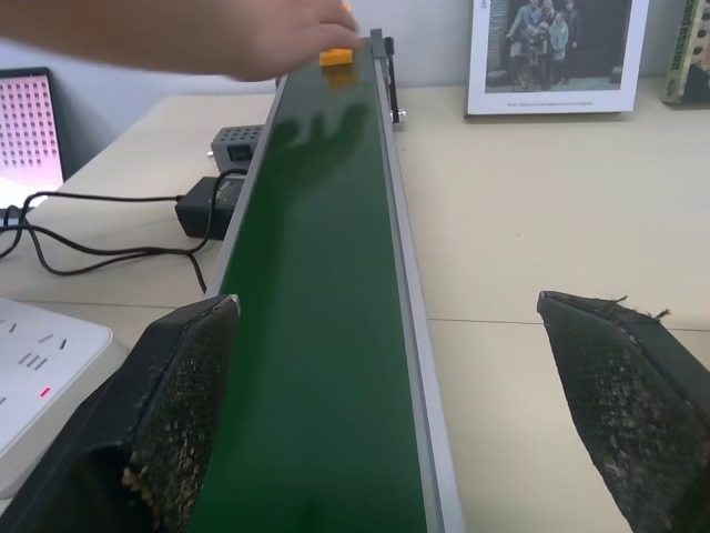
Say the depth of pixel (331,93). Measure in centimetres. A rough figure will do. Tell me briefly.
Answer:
In this image, the depth of pixel (331,93) is roughly 42cm.
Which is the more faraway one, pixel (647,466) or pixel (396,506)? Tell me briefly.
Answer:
Comparing how far pixel (647,466) and pixel (396,506) are from the camera, the farther is pixel (396,506).
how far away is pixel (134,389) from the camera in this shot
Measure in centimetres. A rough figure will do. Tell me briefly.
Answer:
Looking through the camera, pixel (134,389) is about 6cm away.
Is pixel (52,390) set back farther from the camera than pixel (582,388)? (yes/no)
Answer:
yes
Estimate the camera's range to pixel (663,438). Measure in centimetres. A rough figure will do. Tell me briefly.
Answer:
From where the picture was taken, pixel (663,438) is about 6cm away.
